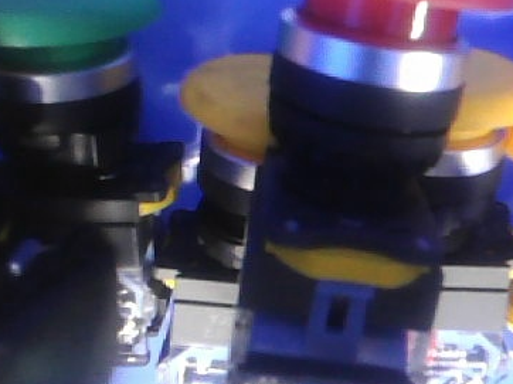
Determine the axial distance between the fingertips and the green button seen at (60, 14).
0.6 in.
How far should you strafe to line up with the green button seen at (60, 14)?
Left: 1.6 in.
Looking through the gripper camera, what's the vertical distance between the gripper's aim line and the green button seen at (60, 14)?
Up: 1.9 in.
